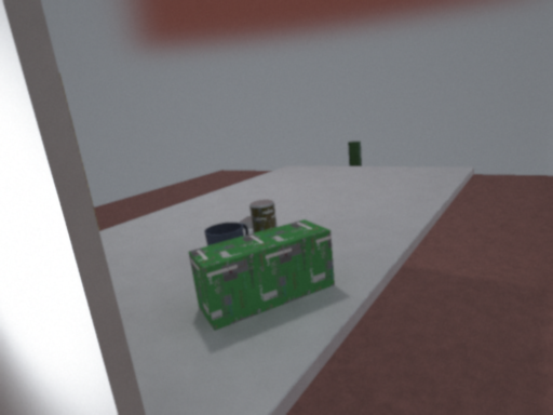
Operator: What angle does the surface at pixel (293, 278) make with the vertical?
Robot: 0 degrees
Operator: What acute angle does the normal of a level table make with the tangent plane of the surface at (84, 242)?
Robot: 0 degrees
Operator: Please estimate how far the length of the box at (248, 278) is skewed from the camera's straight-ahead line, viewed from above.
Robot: 64 degrees
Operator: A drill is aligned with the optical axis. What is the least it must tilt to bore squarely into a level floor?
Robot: 74 degrees
